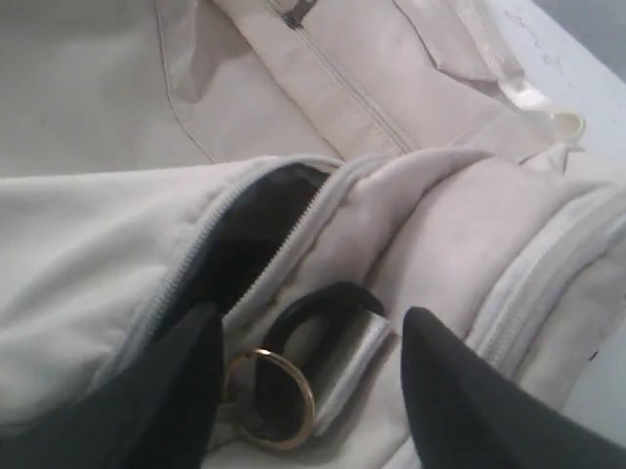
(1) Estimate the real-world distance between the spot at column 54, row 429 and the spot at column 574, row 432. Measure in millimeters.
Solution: 73 millimeters
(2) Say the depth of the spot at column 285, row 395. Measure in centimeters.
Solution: 13.8 centimeters
